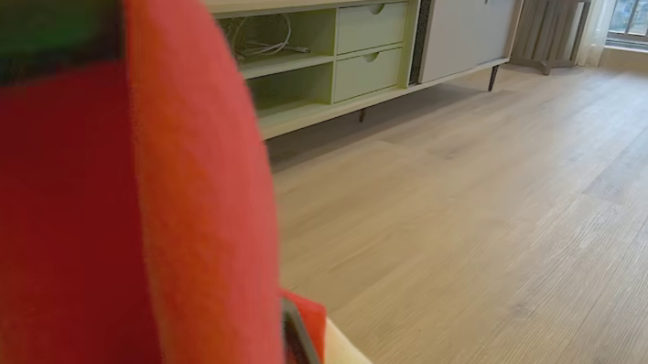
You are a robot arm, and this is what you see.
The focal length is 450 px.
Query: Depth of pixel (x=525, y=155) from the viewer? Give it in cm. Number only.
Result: 182
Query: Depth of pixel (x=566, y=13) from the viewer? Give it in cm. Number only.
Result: 329
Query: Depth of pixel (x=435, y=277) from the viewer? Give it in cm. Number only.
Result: 105
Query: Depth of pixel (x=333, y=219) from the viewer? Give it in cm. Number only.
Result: 128
